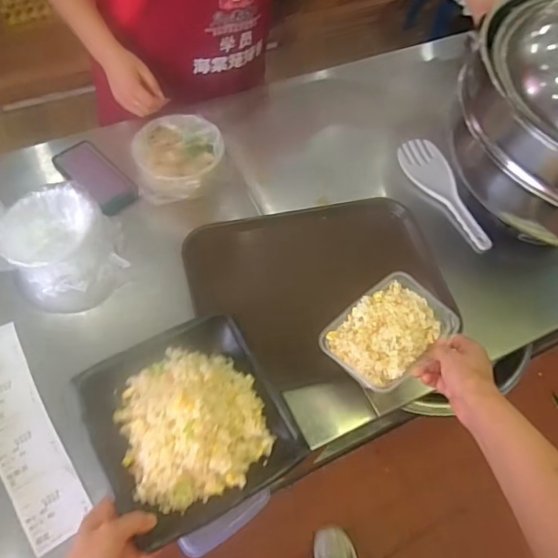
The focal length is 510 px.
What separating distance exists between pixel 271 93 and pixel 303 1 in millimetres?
1338

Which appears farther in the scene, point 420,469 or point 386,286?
point 420,469

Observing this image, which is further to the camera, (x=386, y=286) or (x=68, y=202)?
(x=68, y=202)

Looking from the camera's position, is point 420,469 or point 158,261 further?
point 420,469

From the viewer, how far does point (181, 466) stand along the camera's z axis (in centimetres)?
55.3

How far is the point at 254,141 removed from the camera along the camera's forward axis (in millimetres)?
1139

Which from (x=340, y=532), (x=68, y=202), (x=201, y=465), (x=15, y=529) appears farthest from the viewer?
(x=340, y=532)

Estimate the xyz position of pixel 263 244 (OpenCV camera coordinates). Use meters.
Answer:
(-0.028, -0.061, 0.914)

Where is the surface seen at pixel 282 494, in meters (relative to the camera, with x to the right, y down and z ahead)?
(0.010, 0.575, 1.377)

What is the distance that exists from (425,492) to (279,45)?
193.6cm

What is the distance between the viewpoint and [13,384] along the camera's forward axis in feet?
2.30

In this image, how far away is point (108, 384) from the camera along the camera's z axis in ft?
1.96

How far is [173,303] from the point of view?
920 mm

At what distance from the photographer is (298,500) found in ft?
4.52

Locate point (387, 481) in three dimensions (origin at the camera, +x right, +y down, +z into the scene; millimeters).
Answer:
(286, 535, 1365)

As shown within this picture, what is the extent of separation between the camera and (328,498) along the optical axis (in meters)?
1.38

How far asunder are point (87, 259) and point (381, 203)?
47.9cm

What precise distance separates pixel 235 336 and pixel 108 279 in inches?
11.03

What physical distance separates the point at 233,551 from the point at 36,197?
1019 mm

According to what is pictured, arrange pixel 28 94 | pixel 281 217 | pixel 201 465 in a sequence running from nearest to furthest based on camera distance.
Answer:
pixel 201 465 → pixel 281 217 → pixel 28 94

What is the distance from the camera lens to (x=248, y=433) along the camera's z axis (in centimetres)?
59.0

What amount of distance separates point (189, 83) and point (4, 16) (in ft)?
5.21

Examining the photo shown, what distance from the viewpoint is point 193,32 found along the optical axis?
0.91 meters
